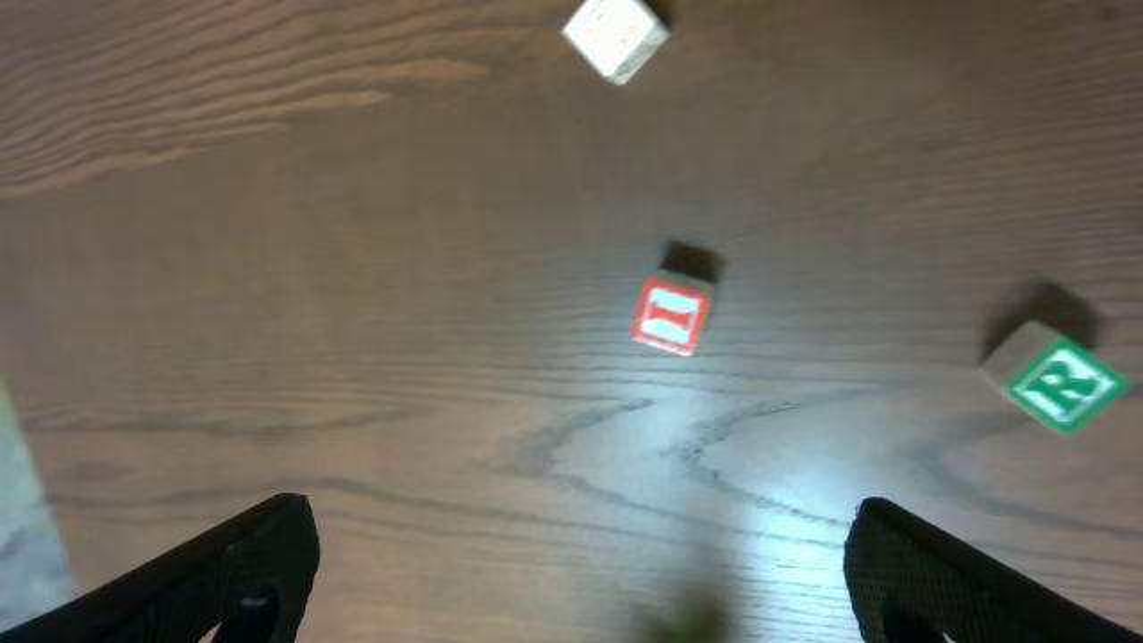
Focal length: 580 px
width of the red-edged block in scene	3.1 centimeters.
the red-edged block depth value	26.1 centimeters.
